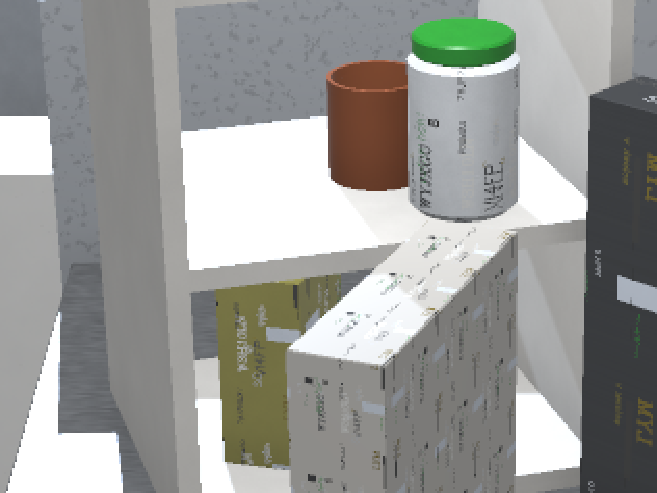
the mug near (369, 125) distance to camera: 1.62 m.
the spot at (132, 327) → the mug near (369, 125) length: 0.24 m.
the spot at (579, 294) distance from the spot at (256, 365): 0.25 m.
distance from camera to the spot at (265, 379): 1.64 m.
